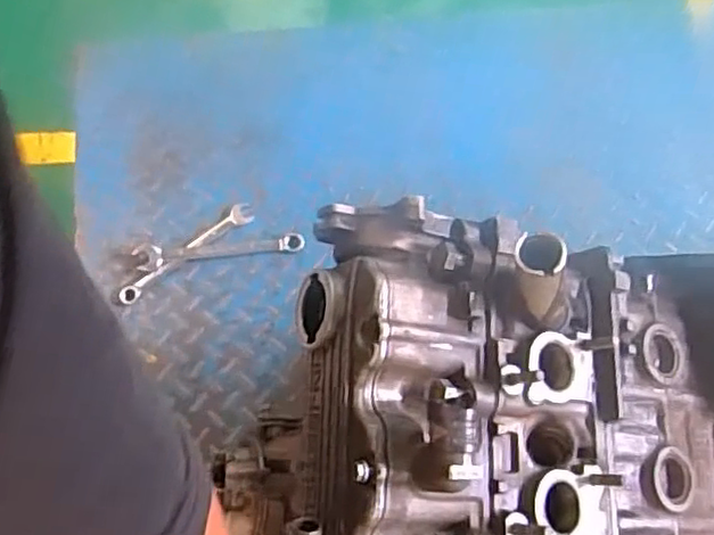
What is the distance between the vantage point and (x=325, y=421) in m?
0.465

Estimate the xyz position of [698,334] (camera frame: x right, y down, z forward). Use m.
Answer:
(0.275, 0.054, 0.580)

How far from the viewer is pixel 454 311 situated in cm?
47.8

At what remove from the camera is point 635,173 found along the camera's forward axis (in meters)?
0.926

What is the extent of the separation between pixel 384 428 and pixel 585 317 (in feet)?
0.614

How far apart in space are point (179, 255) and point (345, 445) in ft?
1.602

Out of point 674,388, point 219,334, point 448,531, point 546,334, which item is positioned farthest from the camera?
point 219,334

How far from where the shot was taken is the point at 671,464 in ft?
1.749

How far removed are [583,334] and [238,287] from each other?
0.471m

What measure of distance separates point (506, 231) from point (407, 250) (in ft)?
0.227

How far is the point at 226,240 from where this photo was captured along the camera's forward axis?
88.4 centimetres

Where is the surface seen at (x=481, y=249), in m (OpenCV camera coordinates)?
(0.085, -0.012, 0.492)

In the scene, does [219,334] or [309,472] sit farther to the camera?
[219,334]

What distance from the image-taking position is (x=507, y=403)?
0.469 meters

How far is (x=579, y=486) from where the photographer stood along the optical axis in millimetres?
486

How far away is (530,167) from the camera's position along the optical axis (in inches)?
36.05

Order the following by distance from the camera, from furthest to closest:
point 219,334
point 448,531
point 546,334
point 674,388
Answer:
point 219,334 > point 674,388 > point 546,334 > point 448,531

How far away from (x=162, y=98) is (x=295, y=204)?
0.217 meters

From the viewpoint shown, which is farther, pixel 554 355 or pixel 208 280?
pixel 208 280

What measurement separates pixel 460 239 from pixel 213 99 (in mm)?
530

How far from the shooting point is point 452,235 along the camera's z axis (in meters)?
0.500

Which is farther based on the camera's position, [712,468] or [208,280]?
[208,280]

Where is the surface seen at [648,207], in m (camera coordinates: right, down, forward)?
(0.369, -0.076, 0.912)
